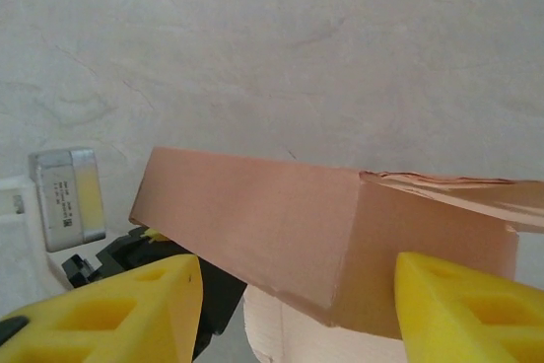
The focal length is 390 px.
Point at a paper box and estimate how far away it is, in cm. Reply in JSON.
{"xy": [315, 235], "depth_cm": 10.0}
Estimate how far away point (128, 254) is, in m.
0.202
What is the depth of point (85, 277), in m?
0.206
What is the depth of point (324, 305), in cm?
8.9
